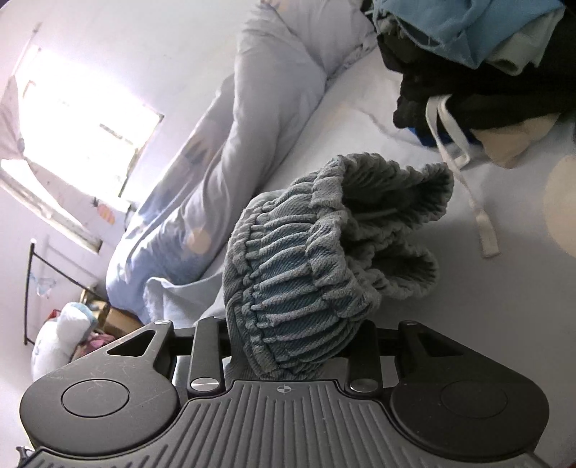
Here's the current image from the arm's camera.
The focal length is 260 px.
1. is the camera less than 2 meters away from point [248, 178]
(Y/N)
Y
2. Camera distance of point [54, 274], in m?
1.264 meters
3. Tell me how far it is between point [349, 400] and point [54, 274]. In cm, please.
192.2 centimeters
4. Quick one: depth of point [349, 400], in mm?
51 millimeters
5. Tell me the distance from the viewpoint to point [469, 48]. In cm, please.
10.9 centimeters
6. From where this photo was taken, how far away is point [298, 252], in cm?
8.2 centimeters
